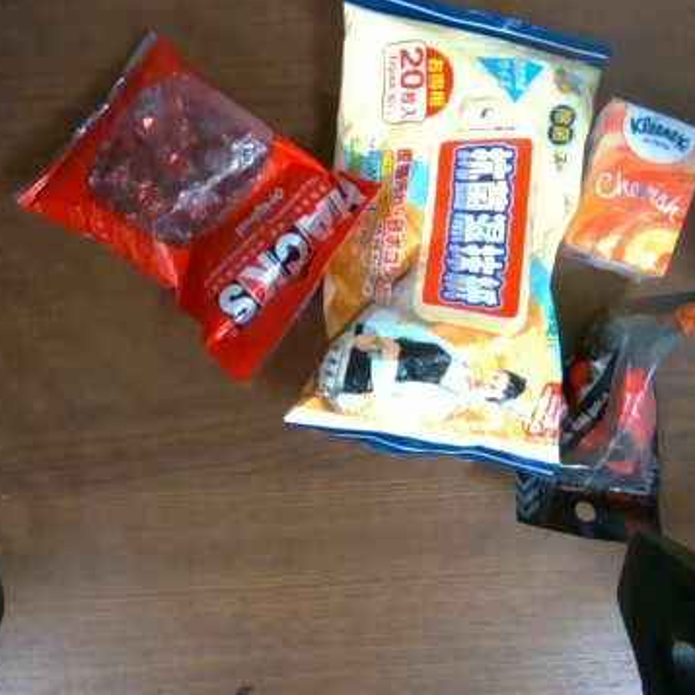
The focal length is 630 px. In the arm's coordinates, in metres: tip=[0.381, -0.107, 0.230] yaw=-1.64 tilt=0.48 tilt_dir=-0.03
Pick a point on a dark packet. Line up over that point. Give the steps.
Dark packet: pixel (592, 501)
Where the gripper would land: (322, 431)
Gap right in the picture ≈ 0.136 m
Gap up in the picture ≈ -0.038 m
Picture right, in the arm's axes = (cos(yaw), sin(yaw)) = (cos(-1.64), sin(-1.64)) = (-0.069, -0.998)
Picture up, in the arm's axes = (-sin(yaw), cos(yaw)) = (0.998, -0.069)
Move = gap right × picture right + gap up × picture up = 0.136 × (-0.069, -0.998) + (-0.038) × (0.998, -0.069) = (-0.047, -0.133) m
Goal = tip + move = (0.381, -0.107) + (-0.047, -0.133) = (0.334, -0.240) m
Length of the move = √((-0.047)² + (-0.133)²) = 0.141 m
Lined up before moving (within 0.02 m)? 0.141 ≥ 0.02, so no
